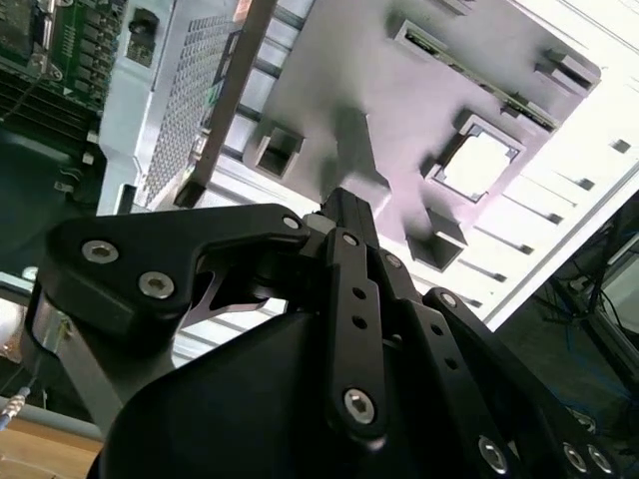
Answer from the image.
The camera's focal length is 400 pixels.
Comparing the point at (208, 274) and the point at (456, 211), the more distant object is the point at (456, 211).
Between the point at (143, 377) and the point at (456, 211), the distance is 340 millimetres.
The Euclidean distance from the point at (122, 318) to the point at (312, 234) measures 70 millimetres.
